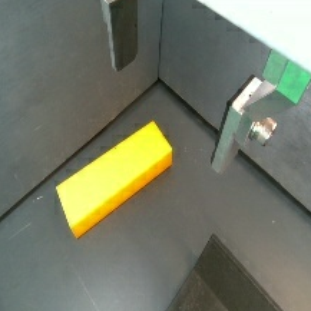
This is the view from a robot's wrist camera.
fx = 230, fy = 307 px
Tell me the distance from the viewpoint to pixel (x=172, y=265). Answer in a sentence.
Looking through the camera, pixel (x=172, y=265) is about 10.7 inches away.
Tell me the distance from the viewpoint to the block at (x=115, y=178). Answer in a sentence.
Looking through the camera, the block at (x=115, y=178) is about 11.4 inches away.
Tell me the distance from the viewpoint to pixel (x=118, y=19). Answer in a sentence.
Looking through the camera, pixel (x=118, y=19) is about 5.9 inches away.
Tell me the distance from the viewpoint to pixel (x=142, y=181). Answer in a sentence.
Looking through the camera, pixel (x=142, y=181) is about 12.1 inches away.
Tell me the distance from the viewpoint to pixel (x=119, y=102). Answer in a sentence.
Looking through the camera, pixel (x=119, y=102) is about 14.4 inches away.
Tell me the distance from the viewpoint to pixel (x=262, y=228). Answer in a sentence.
Looking through the camera, pixel (x=262, y=228) is about 11.6 inches away.
